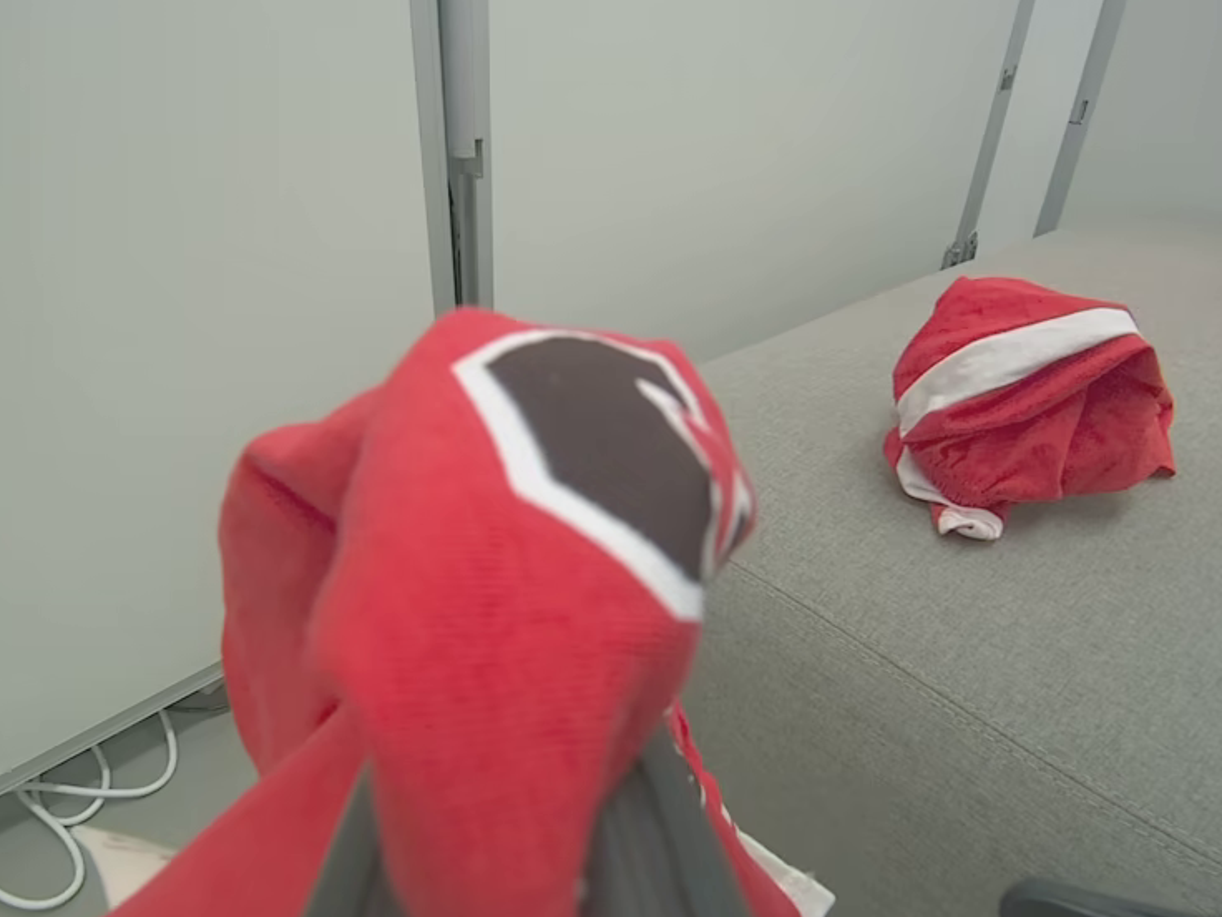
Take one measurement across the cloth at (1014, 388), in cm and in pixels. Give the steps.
True size ≈ 13.3 cm
Edges: (973, 279), (1056, 498)
Size in the image = √((1056 - 973)² + (498 - 279)²) = 234 px
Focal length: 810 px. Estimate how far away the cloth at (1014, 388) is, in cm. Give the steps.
Depth = focal length × true size / size in the image = 810 × 13.3 / 234 = 46.0 cm
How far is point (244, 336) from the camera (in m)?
0.665
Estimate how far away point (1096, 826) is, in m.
0.347
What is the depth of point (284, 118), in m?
0.614
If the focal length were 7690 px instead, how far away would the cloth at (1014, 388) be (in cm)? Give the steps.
Depth = focal length × true size / size in the image = 7690 × 13.3 / 234 = 437.1 cm
